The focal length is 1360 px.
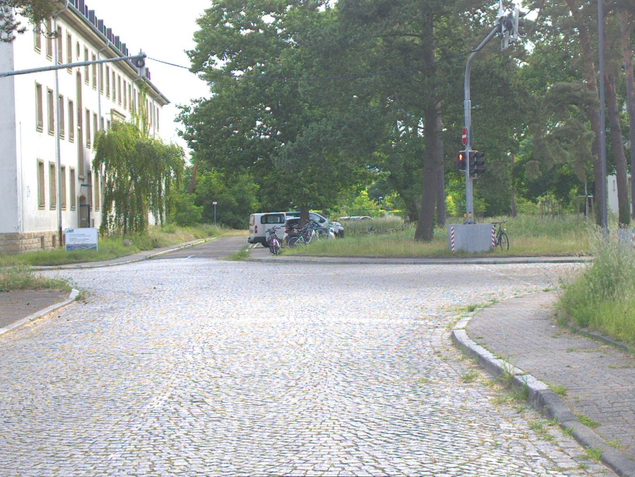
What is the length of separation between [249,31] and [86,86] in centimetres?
1097

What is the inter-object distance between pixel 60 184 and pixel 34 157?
6.30 meters

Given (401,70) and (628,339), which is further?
(401,70)

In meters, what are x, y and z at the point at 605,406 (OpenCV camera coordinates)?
(2.21, 1.28, 10.44)

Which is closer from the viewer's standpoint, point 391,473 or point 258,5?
point 391,473

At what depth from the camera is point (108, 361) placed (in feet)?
48.3

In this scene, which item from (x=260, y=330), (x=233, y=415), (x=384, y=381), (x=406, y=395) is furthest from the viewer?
(x=260, y=330)

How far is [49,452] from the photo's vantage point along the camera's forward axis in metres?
8.93

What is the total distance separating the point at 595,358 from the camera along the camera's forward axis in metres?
13.3

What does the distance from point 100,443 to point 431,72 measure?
41890mm

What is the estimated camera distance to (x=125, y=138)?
7421cm

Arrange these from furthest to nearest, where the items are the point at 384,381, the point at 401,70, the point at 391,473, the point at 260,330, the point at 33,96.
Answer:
the point at 33,96 > the point at 401,70 > the point at 260,330 > the point at 384,381 > the point at 391,473

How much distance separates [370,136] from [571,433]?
43387 millimetres

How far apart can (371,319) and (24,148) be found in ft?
126

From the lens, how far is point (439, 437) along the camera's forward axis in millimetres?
9419

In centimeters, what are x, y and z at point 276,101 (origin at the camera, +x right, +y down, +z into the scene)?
(-190, -624, 6273)

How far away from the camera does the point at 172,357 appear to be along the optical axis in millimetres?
14957

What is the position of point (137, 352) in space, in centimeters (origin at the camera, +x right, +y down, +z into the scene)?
(-206, 129, 1553)

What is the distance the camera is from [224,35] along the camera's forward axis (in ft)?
210

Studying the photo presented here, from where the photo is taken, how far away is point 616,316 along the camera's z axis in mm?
14725

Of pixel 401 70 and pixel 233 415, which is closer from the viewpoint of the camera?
pixel 233 415

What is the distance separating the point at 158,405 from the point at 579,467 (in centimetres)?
395

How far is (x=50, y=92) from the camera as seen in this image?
202 feet
